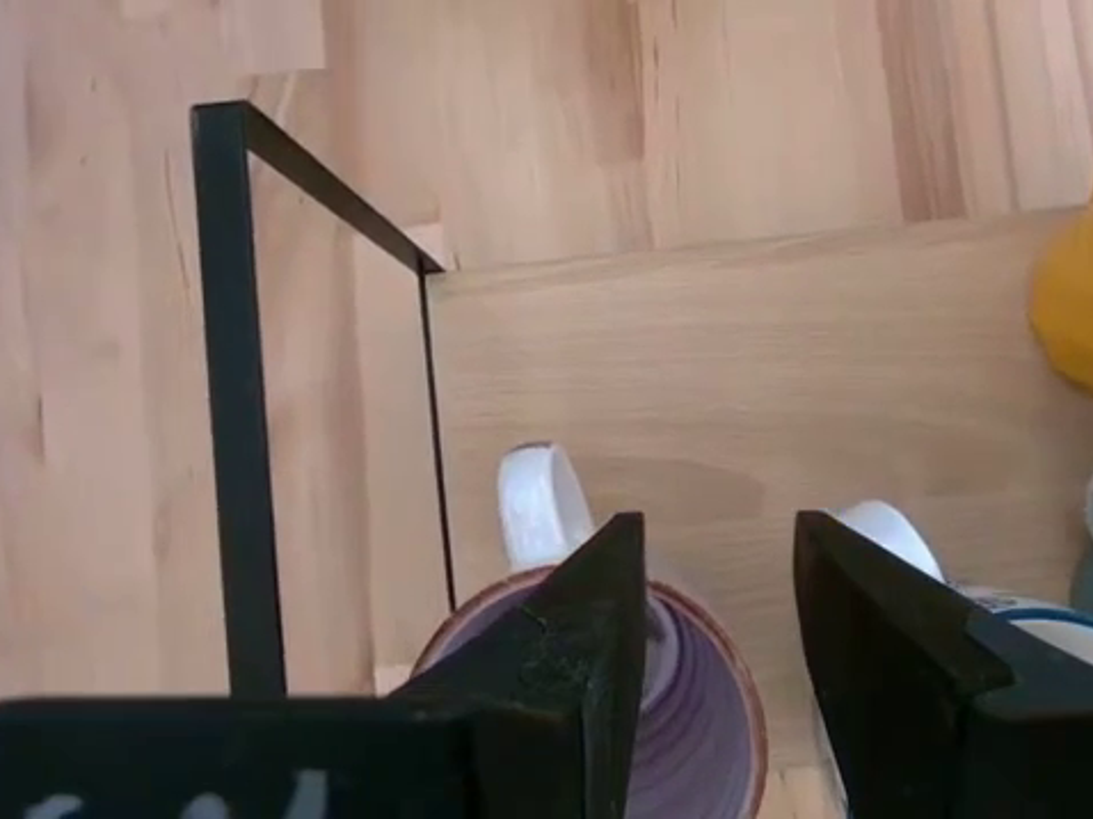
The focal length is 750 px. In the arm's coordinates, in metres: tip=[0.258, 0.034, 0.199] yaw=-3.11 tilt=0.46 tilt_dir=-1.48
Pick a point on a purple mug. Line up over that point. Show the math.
Purple mug: pixel (677, 696)
Where the gripper would land: (697, 508)
Error right in the image ≈ -0.007 m
Error up in the image ≈ -0.044 m
Image right, in the arm's axes = (cos(yaw), sin(yaw)) = (cos(-3.11), sin(-3.11)) = (-1.000, -0.032)
Image up, in the arm's axes = (-sin(yaw), cos(yaw)) = (0.032, -1.000)
Move = error right * image right + error up * image up = -0.007 * (-1.000, -0.032) + (-0.044) * (0.032, -1.000) = (0.006, 0.044) m
New position = tip + move = (0.258, 0.034) + (0.006, 0.044) = (0.264, 0.078) m
Distance to move = sqrt(0.006^2 + 0.044^2) = 0.044 m
Already lined up (within 0.02 m)? 0.044 >= 0.02, so no
